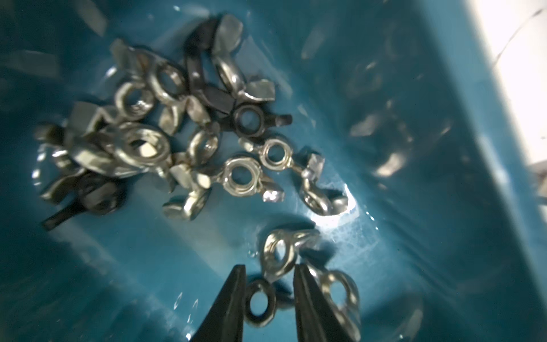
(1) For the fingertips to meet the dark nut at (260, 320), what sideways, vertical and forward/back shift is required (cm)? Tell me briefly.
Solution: Approximately 0.5cm left, 3.0cm down and 0.3cm back.
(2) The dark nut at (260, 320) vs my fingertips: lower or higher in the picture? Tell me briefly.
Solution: The dark nut at (260, 320) is lower in the picture.
